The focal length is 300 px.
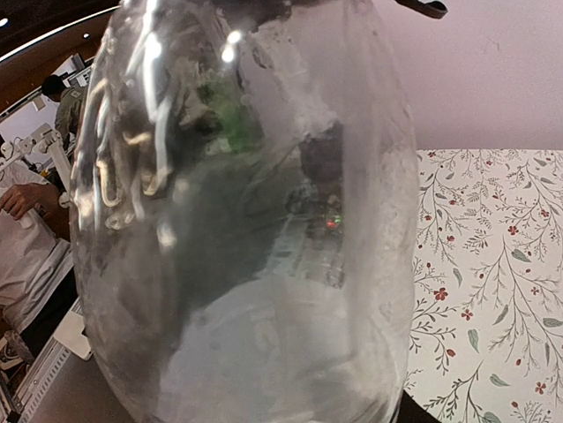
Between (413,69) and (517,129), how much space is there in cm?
26.9

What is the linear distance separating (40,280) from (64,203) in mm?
264

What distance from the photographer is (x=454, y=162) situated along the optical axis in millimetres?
521

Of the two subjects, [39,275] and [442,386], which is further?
[39,275]

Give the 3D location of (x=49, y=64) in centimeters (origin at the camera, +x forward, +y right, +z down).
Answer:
(362.0, -392.9, -248.6)

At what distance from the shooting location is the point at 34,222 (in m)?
0.745

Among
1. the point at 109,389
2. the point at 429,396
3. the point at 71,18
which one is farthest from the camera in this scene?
the point at 71,18

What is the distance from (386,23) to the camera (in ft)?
1.572

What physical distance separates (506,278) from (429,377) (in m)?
0.169

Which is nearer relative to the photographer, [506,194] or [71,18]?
[506,194]

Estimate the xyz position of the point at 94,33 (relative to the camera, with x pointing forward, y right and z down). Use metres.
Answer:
(4.213, -3.507, -3.317)

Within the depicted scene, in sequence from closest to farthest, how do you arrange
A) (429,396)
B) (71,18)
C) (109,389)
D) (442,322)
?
(429,396)
(442,322)
(109,389)
(71,18)

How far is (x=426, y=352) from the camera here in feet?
0.953

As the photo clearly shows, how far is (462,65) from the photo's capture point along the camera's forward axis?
0.471m

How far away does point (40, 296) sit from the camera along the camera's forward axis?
71.2 centimetres

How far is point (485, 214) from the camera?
402mm

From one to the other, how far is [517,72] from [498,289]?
0.435 meters

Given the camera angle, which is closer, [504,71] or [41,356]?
[504,71]

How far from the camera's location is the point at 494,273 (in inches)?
12.81

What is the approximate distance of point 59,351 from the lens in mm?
468

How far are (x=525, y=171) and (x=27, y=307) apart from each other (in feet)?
4.296

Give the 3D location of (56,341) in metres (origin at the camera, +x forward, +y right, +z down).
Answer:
(0.492, -0.494, 0.286)

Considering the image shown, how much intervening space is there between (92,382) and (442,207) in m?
0.668
